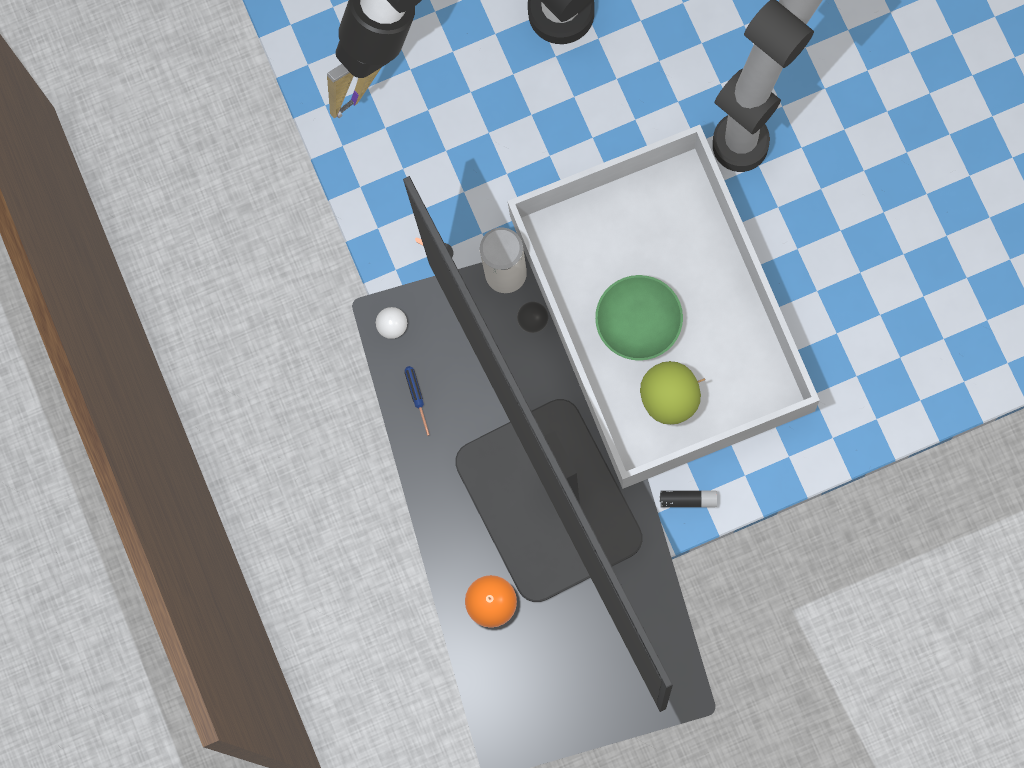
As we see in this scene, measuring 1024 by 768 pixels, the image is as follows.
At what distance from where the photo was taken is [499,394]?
9.481 ft

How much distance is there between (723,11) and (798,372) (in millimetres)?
500

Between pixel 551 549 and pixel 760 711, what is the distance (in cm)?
92.0

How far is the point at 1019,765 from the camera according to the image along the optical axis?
12.606ft

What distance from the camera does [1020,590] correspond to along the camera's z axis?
3895 mm

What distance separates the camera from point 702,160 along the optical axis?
10.346 ft

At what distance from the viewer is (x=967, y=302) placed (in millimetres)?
3126

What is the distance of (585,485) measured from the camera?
3.09m

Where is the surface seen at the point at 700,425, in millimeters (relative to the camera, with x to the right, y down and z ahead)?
(236, 52, 3106)

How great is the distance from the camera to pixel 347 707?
12.806ft

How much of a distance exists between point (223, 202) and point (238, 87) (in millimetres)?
198

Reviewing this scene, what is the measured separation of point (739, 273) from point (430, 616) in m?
1.02

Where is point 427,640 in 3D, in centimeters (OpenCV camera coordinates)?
(-13.3, 40.5, 391.9)

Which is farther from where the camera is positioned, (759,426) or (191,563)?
(191,563)

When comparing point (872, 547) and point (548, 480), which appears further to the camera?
point (872, 547)

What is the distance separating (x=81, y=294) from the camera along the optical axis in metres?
3.37

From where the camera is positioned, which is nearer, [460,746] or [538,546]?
[538,546]
